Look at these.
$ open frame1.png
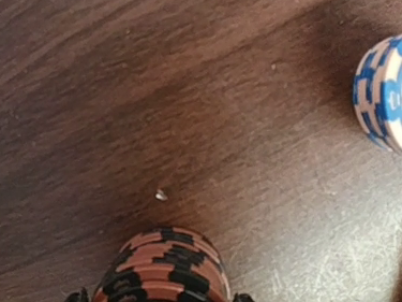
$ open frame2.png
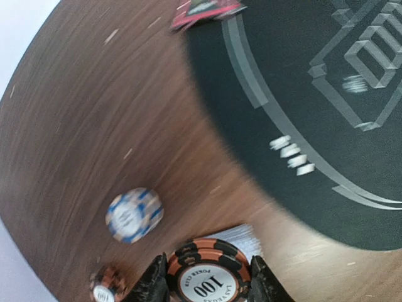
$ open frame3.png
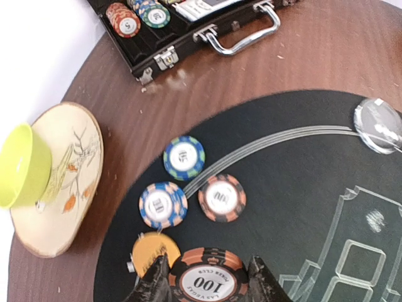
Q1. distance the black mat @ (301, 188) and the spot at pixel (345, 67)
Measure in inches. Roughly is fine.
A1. 6 inches

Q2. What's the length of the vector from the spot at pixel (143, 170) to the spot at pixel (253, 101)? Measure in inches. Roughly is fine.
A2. 5 inches

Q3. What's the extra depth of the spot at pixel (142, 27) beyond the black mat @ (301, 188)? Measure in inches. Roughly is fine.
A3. 4 inches

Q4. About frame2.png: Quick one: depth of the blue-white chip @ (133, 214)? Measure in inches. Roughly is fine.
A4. 6 inches

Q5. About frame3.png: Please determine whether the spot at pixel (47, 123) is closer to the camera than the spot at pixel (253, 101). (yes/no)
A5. no

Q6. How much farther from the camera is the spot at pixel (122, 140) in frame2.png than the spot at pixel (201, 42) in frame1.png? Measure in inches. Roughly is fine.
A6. 3 inches

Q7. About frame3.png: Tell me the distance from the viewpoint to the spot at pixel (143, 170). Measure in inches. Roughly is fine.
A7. 8 inches

